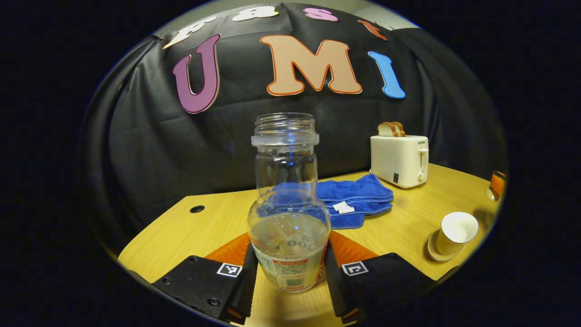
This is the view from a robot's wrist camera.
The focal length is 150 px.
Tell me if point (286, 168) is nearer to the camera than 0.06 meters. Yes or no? no
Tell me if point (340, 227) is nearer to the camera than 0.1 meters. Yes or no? no
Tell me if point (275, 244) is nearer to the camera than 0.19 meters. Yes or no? yes
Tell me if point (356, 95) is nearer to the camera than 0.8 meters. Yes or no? yes
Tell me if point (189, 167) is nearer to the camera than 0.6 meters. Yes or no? yes
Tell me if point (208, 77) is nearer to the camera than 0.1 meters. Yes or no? no
